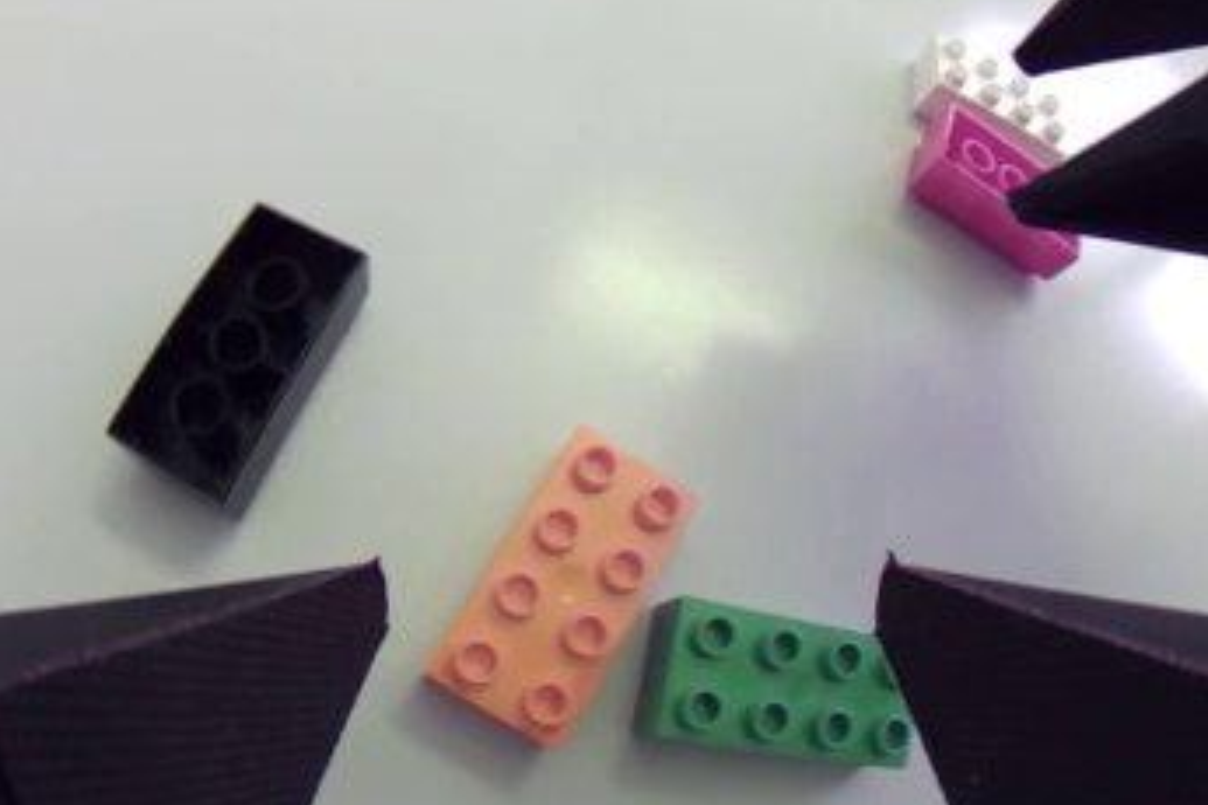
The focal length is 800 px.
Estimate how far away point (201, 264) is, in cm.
18.0
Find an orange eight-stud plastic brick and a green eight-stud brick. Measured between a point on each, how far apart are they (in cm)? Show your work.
Orange eight-stud plastic brick: at (561, 579), depth ≈ 15.9 cm
Green eight-stud brick: at (775, 677), depth ≈ 16.2 cm
Difference across the image ≈ 5.1 cm
Depth difference = 16.2 − 15.9 = 0.3 cm
Straight-line distance = √(difference across the image² + depth difference²) = √(5.1² + 0.3²) = 5.1 cm
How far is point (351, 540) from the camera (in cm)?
16.8
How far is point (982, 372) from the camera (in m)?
0.23
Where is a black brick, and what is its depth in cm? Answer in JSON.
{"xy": [246, 348], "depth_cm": 16.1}
